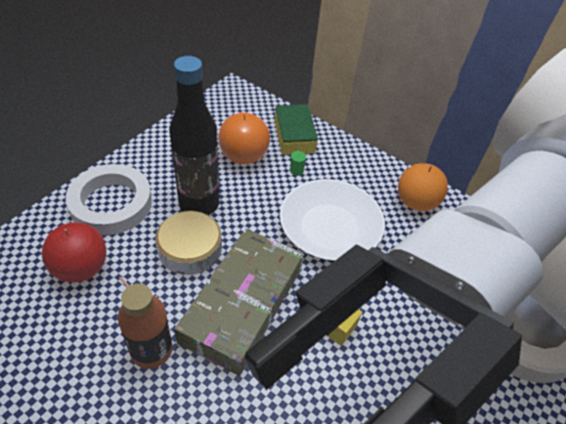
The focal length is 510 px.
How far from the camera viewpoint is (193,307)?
0.585 meters

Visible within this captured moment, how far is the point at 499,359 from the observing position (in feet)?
0.813

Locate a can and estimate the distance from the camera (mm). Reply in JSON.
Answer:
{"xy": [189, 242], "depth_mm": 648}

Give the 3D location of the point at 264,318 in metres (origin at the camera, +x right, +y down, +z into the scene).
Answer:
(-0.021, 0.122, 0.583)

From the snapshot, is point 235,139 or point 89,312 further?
point 235,139

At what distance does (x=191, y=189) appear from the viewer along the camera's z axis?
677mm

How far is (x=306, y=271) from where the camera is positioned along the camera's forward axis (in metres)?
0.675

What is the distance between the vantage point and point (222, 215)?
0.727 metres

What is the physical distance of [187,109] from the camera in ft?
1.953

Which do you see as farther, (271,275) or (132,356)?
(271,275)

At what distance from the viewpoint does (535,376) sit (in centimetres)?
58.3

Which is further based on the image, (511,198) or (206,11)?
(206,11)

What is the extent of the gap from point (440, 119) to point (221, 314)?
74.9cm

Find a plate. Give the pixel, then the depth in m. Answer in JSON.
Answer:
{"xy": [331, 218], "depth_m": 0.734}

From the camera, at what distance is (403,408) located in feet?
0.785

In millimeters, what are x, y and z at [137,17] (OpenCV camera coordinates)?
(-763, -1021, 2667)

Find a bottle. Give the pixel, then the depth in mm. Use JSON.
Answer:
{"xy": [145, 326], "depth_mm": 509}

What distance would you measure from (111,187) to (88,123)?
1.498 metres

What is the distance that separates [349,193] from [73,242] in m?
0.383

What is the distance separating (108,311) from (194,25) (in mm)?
2322
